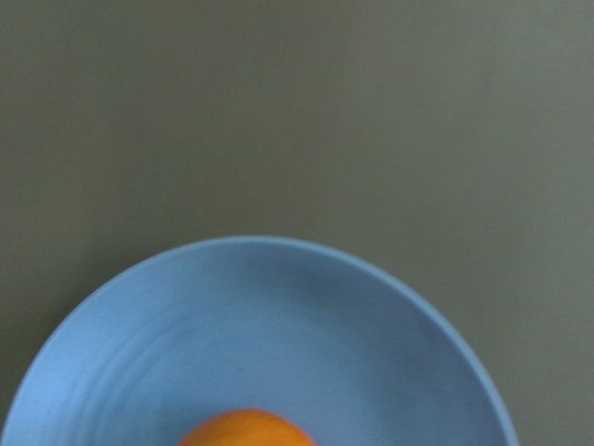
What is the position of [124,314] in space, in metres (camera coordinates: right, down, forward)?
(-0.080, 0.043, 0.215)

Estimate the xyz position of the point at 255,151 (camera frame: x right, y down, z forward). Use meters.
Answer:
(-0.021, -0.036, 0.232)

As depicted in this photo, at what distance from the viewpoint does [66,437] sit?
21.7 centimetres

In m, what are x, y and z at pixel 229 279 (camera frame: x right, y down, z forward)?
(-0.031, 0.026, 0.215)

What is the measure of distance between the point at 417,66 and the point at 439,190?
0.061 m

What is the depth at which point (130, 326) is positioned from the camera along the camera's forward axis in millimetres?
218

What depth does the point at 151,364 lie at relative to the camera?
0.224 m

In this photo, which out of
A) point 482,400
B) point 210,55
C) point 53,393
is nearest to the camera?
point 482,400

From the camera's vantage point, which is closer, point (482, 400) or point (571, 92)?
point (482, 400)

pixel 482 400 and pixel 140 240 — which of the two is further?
pixel 140 240

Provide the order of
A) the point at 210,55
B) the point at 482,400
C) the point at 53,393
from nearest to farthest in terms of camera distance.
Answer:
the point at 482,400 < the point at 53,393 < the point at 210,55

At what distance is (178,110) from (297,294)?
0.366ft

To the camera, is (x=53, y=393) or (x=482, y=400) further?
(x=53, y=393)

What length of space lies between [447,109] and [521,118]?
0.034 metres

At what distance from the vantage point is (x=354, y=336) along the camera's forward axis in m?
0.212

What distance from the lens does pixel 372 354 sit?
0.211 m

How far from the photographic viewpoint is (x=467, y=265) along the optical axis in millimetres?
217

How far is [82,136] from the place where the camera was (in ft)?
0.798

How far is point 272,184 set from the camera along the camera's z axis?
230 mm

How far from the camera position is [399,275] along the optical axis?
8.66 inches

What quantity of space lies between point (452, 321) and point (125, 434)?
165mm

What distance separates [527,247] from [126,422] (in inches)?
8.15

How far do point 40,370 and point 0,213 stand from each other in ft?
0.296
